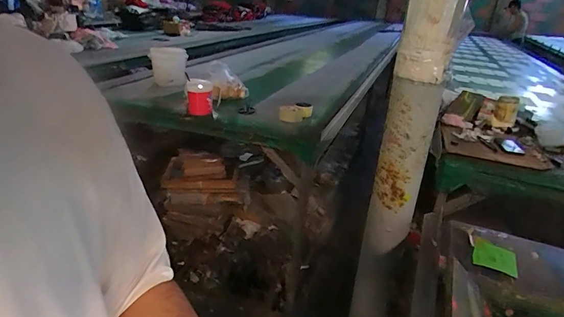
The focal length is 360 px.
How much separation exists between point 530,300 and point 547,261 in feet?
0.845

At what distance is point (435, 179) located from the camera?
1513 mm

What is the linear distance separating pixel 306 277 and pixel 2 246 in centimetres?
193.5

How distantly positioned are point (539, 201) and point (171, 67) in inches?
69.86

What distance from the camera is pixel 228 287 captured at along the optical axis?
1.936 m

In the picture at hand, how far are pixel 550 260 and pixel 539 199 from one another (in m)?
0.599

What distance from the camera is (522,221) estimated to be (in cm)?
143.2

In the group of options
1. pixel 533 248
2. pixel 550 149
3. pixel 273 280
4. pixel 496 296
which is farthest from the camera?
pixel 273 280

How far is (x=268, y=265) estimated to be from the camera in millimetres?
2071

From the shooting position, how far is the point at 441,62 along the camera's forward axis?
77.0 cm

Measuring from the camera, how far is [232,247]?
6.868 ft

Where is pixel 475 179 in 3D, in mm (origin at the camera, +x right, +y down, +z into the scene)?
(742, 81, 1394)

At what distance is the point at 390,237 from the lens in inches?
38.24

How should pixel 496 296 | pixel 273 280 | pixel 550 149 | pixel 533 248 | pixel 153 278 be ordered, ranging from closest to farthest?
pixel 153 278 → pixel 496 296 → pixel 533 248 → pixel 550 149 → pixel 273 280

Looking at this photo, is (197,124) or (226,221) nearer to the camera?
(197,124)

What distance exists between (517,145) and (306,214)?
1230mm

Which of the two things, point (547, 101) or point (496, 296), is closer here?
point (496, 296)

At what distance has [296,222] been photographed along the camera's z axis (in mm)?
2223

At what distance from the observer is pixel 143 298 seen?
386mm

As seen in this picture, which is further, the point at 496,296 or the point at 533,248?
the point at 533,248

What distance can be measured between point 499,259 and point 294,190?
1.986 meters

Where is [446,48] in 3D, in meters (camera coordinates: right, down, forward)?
(0.328, -0.220, 0.727)

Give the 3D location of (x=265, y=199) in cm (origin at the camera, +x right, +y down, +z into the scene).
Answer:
(-10.5, 25.9, 229.4)
